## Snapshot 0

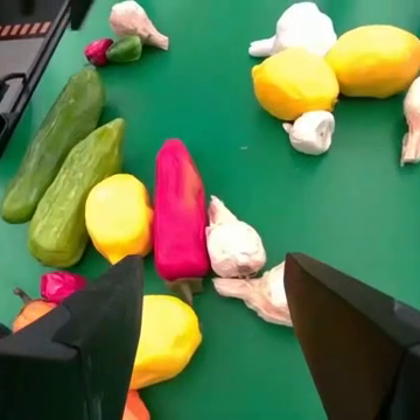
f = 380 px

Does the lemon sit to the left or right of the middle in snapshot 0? Right.
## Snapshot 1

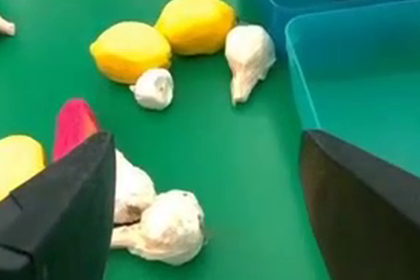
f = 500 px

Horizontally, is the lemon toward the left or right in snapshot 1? Left.
